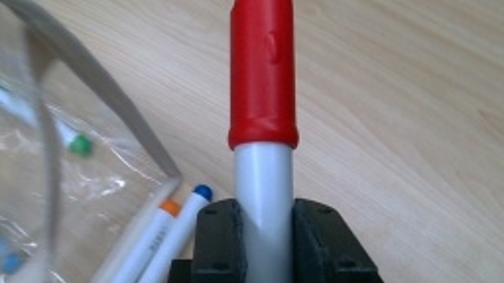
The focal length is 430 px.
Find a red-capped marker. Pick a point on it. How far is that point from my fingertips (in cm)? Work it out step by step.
Where the fingertips would meet: at (261, 229), depth ≈ 11.2 cm
Red-capped marker: at (264, 116), depth ≈ 11.4 cm
Ahead = object depth - fingertip depth = 11.4 - 11.2 = 0.2 cm
Right of the fingertips ≈ 0.1 cm
Down from the fingertips ≈ -3.0 cm
Straight-line distance = sqrt(ahead^2 + right^2 + down^2) = sqrt(0.2^2 + 0.1^2 + (-3.0)^2) = 3.0 cm
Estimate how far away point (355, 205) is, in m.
0.30
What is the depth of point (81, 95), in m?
0.34
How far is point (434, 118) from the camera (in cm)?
32.5
